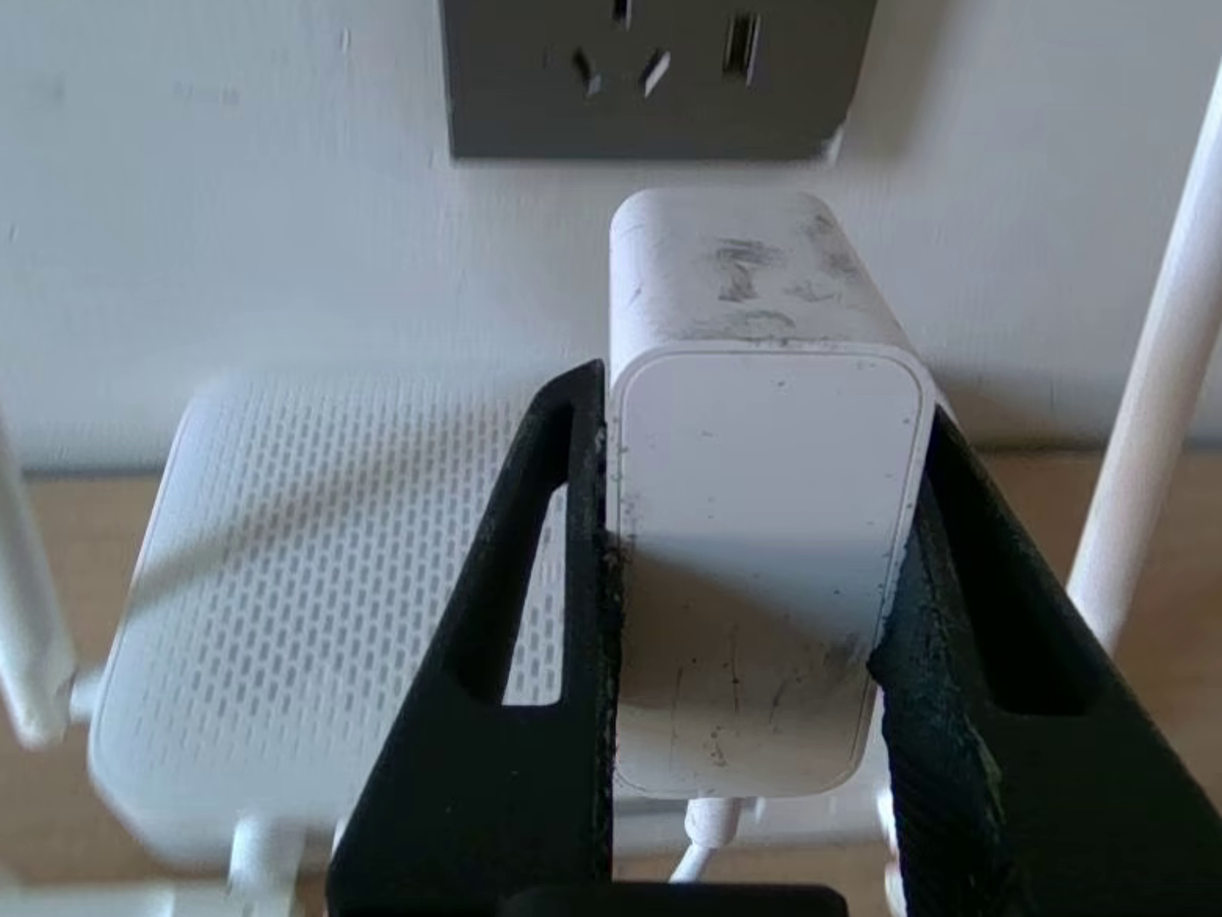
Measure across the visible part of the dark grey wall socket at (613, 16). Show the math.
Real span ≈ 8.7 cm
Endpoints: (441, 16), (874, 16)
Span in the image = 874 − 441 = 433 px
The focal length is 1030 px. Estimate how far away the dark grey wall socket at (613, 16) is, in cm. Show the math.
Distance from the camera = focal length × real span / span in the image = 1030 × 8.7 / 433 = 20.7 cm
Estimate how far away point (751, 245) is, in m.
0.103
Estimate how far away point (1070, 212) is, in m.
0.263
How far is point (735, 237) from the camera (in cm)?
10.5
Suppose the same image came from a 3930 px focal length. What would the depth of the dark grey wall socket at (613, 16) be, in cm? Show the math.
Distance from the camera = focal length × real span / span in the image = 3930 × 8.7 / 433 = 79.0 cm
